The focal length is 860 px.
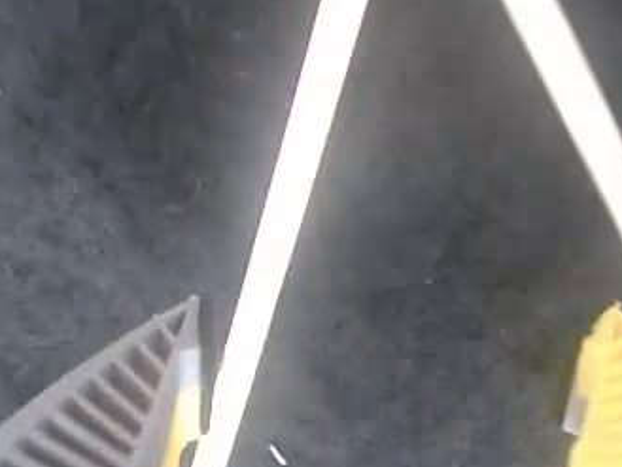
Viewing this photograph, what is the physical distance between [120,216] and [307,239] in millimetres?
29

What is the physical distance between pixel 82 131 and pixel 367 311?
5.4cm

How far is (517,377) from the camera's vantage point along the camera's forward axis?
0.486 feet

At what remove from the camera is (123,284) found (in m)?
0.14

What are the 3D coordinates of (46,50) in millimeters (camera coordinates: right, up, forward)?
(-38, 26, 121)

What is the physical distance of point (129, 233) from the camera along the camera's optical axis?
0.13 m

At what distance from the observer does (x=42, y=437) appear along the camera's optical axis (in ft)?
0.32

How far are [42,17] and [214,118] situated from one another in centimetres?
2.8

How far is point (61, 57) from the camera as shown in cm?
12.2

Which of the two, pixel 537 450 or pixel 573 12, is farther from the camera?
pixel 537 450

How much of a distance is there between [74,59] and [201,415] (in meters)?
0.06

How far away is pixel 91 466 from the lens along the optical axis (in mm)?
94

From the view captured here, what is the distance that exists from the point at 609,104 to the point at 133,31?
0.232 ft

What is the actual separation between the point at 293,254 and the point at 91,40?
0.04 m

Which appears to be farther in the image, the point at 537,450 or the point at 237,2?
the point at 537,450

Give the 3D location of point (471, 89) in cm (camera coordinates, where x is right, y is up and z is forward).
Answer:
(2.4, 2.1, 12.6)

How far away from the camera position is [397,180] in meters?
0.13

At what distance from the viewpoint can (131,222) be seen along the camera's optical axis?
5.24 inches

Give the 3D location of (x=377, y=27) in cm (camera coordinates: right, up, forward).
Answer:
(0.9, 2.9, 12.2)

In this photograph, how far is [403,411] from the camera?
15.1 cm
